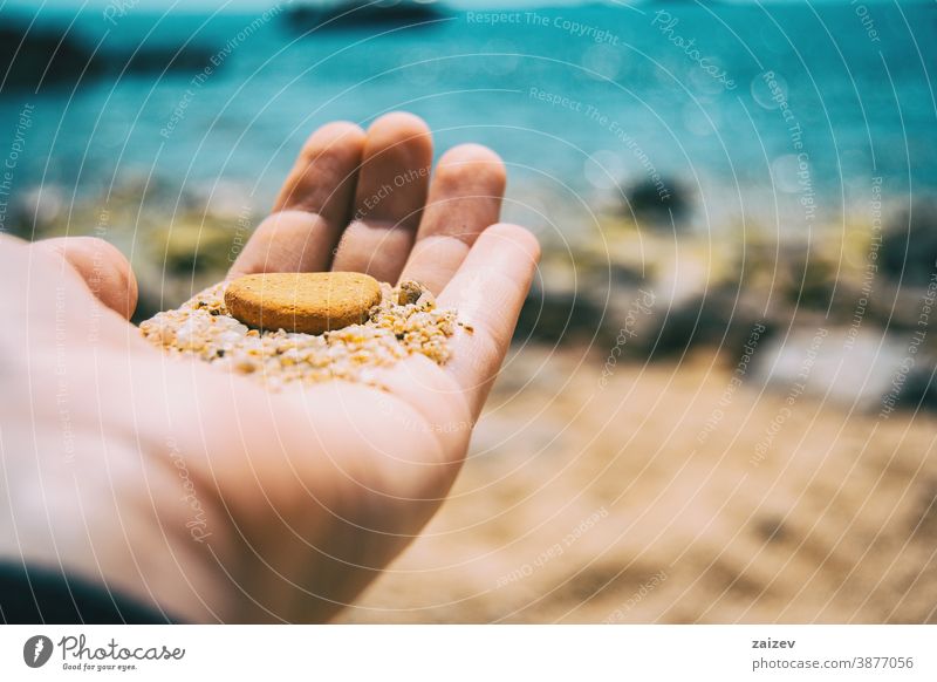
**So how long's the flat round stone? A rough figure will do. Write numbers in words.**
four centimetres

